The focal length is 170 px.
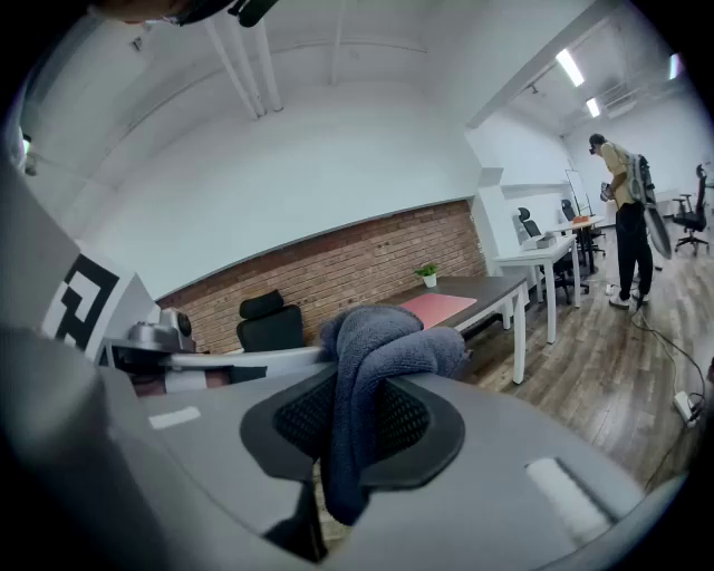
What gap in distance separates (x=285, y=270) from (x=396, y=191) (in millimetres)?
1119

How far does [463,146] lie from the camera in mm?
1264

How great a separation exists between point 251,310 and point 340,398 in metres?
1.292

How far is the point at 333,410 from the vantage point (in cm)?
9.1

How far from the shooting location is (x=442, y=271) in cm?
148.7

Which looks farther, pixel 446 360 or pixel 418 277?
pixel 418 277

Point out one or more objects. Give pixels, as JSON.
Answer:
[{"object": "person", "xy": [623, 213]}]

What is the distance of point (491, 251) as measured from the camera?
1456 mm

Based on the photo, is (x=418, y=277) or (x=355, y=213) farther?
(x=418, y=277)

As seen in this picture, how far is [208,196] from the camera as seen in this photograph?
1.016 m

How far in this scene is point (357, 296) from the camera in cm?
137.1

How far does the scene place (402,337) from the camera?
97mm

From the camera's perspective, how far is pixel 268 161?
109.0 centimetres

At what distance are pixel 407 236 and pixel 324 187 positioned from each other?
81.3 cm

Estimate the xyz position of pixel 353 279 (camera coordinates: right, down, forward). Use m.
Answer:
(-0.031, 0.006, 1.368)

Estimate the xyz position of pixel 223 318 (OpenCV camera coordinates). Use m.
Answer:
(-1.143, 0.343, 1.208)

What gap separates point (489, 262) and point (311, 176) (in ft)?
6.203
